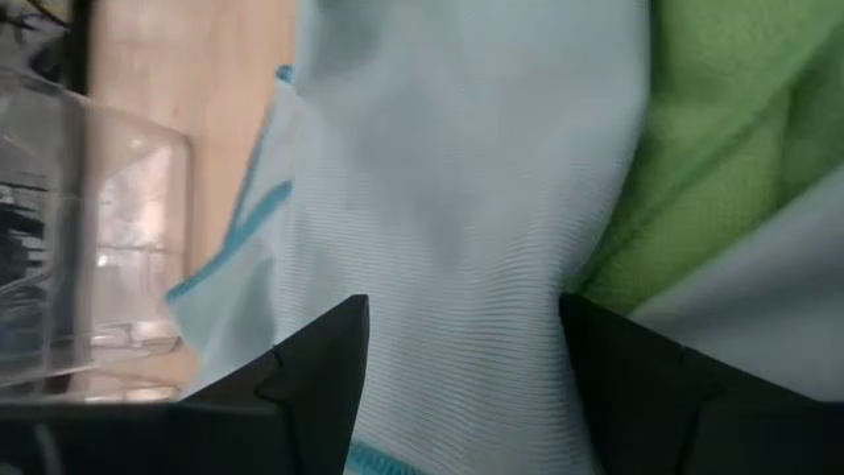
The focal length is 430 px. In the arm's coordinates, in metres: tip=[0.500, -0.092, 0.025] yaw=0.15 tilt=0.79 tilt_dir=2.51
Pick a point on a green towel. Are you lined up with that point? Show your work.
Green towel: at (743, 140)
Spot straight below the gripper: (469, 316)
Gap right in the image ≈ 0.062 m
Gap up in the image ≈ 0.036 m
Image right, in the arm's axes = (cos(yaw), sin(yaw)) = (cos(0.15), sin(0.15)) = (0.989, 0.149)
Image up, in the arm's axes = (-sin(yaw), cos(yaw)) = (-0.149, 0.989)
Move = gap right × image right + gap up × image up = 0.062 × (0.989, 0.149) + 0.036 × (-0.149, 0.989) = (0.056, 0.045) m
Goal = tip + move = (0.500, -0.092) + (0.056, 0.045) = (0.556, -0.047) m
Distance to move = √(0.056² + 0.045²) = 0.072 m
Lined up (within 0.02 m)? 0.072 ≥ 0.02, so no
